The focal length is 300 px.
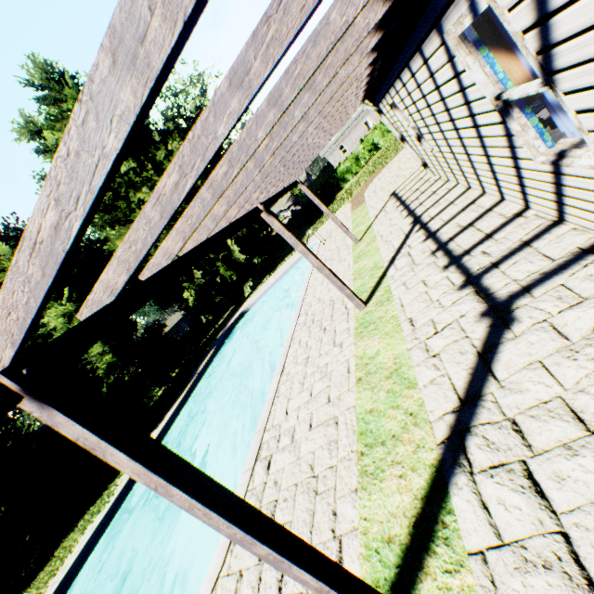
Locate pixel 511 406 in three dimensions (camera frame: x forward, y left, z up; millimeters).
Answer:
(2584, -1869, -957)

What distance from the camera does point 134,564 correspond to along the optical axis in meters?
10.9

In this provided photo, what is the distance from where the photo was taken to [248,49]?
4.65ft

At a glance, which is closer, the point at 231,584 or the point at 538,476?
the point at 538,476

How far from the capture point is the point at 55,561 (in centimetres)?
1194

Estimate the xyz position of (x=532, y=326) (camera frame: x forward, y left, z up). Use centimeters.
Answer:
(298, -236, -29)

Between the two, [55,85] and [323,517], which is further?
[55,85]

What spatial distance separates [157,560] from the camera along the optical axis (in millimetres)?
11422

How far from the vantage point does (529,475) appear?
2.15 metres

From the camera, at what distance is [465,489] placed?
7.91 feet

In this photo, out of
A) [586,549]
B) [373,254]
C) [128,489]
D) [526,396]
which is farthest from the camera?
[128,489]

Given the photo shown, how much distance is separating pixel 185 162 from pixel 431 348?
3545 mm

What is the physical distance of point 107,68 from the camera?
2.75ft

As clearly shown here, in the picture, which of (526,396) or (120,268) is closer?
(120,268)

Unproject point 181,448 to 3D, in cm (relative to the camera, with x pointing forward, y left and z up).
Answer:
(1464, 570, -748)

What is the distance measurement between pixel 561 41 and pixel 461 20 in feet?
3.11

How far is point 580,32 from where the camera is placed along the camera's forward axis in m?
1.61

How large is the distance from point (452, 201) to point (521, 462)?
589 centimetres

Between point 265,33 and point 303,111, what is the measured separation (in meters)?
1.61

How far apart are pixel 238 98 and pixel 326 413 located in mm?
4326

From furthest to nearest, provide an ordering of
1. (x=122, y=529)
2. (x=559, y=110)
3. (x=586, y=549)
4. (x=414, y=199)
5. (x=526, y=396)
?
(x=122, y=529) > (x=414, y=199) > (x=559, y=110) > (x=526, y=396) > (x=586, y=549)

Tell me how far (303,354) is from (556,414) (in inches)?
207

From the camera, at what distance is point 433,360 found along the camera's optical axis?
3.69 metres
